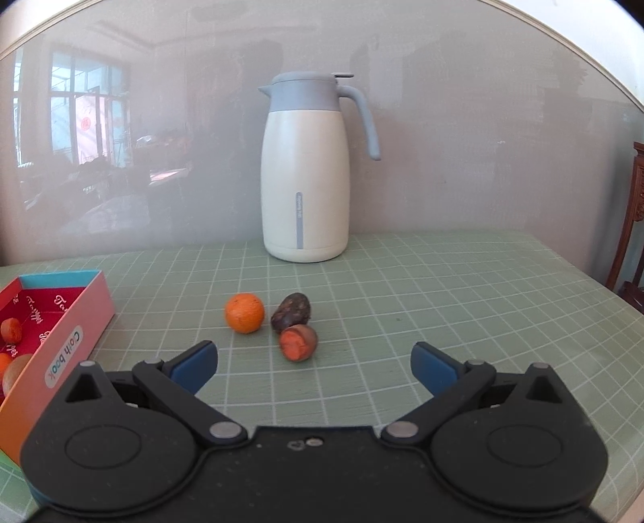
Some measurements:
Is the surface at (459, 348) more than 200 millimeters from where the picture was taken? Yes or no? Yes.
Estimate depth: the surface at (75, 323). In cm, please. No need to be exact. 21 centimeters.
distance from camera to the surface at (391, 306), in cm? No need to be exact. 33 centimeters.
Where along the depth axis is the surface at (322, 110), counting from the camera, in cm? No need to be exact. 35 centimeters.
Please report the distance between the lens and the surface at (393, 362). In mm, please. 249 millimeters.
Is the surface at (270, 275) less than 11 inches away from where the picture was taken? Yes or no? No.
